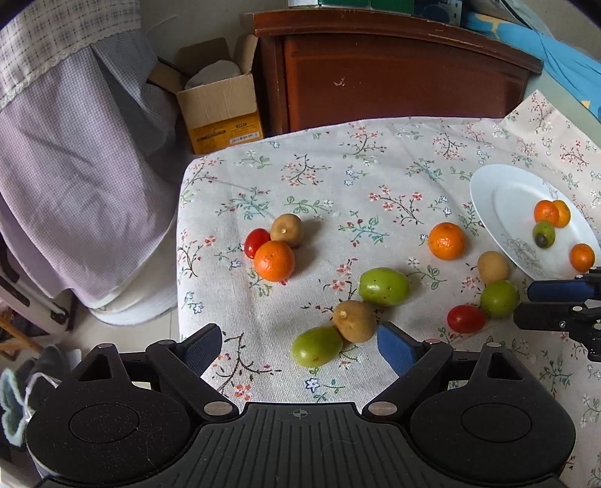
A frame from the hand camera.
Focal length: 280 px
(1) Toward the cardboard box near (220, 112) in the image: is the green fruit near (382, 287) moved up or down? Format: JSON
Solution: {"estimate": "up"}
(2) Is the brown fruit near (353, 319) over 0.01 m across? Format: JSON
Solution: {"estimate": true}
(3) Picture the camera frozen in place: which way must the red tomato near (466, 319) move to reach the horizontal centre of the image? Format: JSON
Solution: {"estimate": "left"}
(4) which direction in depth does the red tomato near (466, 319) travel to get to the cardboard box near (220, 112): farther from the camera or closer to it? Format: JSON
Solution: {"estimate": "farther"}
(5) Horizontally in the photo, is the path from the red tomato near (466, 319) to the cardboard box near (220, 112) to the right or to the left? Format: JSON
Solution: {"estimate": "left"}
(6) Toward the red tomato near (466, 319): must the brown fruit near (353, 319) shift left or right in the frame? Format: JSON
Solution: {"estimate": "right"}
